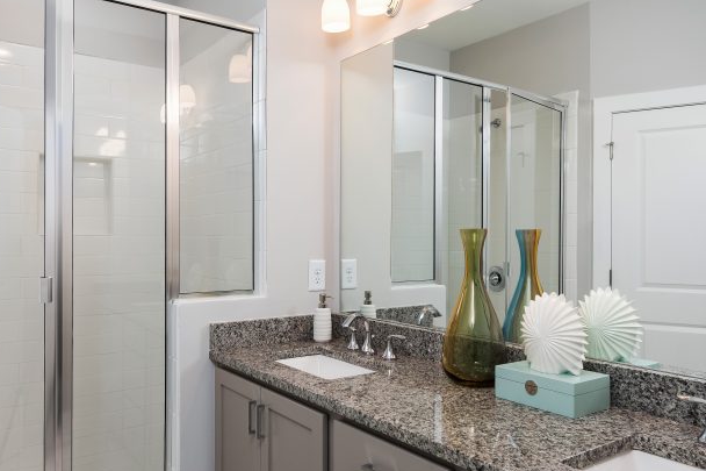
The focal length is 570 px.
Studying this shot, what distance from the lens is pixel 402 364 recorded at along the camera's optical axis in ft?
6.03

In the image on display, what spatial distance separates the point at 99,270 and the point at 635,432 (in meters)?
1.63

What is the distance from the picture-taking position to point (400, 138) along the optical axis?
2.07m

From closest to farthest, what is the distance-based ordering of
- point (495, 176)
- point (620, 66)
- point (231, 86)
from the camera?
point (620, 66) → point (495, 176) → point (231, 86)

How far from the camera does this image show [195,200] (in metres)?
2.06

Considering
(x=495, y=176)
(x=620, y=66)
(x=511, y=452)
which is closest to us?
(x=511, y=452)

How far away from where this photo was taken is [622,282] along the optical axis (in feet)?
4.57

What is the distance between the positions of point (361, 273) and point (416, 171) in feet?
1.53

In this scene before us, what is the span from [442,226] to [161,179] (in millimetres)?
990

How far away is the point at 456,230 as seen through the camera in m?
1.86

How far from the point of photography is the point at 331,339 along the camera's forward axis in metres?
2.23

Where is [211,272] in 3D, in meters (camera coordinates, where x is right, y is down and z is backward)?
(-0.53, 0.14, -2.09)

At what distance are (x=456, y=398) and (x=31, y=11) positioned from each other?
174 cm

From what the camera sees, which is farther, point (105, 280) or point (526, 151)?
point (105, 280)

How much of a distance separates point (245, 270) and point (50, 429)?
0.84m

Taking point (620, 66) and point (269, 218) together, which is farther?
point (269, 218)

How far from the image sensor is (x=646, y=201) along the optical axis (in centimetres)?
135

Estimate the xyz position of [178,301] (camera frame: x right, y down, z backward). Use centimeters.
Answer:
(-62, 24, -198)

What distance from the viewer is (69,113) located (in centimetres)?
185

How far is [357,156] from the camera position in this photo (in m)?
2.23

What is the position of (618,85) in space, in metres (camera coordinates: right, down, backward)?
(0.64, -0.36, -1.42)

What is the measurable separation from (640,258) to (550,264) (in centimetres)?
23

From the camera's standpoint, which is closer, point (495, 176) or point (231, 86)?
point (495, 176)
